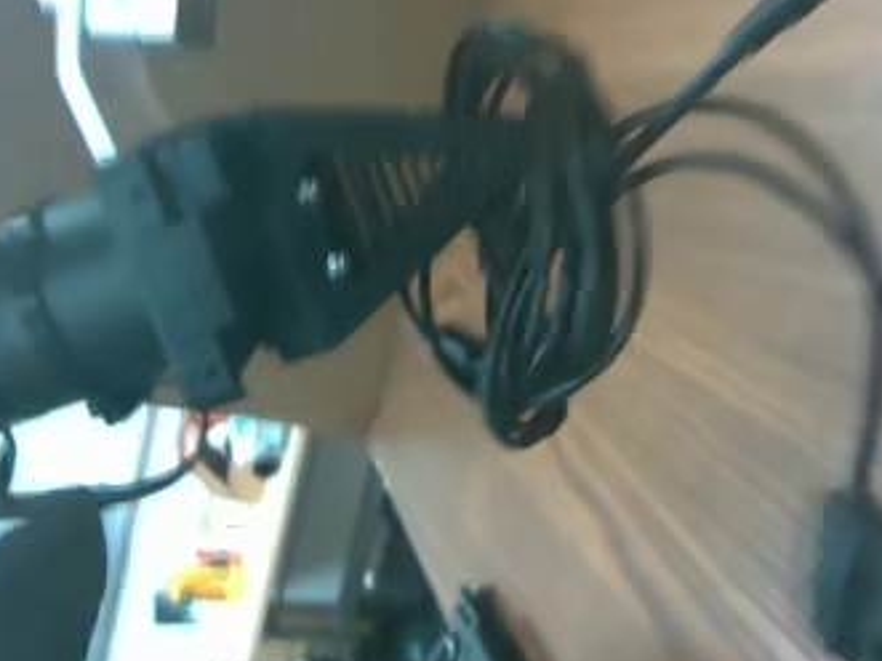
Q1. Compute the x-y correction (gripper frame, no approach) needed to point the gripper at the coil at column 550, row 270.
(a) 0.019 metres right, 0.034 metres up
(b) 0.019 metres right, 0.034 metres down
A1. b

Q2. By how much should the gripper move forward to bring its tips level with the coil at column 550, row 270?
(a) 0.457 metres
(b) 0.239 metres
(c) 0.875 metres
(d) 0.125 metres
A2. d

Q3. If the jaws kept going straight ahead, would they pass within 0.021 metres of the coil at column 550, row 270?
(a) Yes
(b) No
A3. b

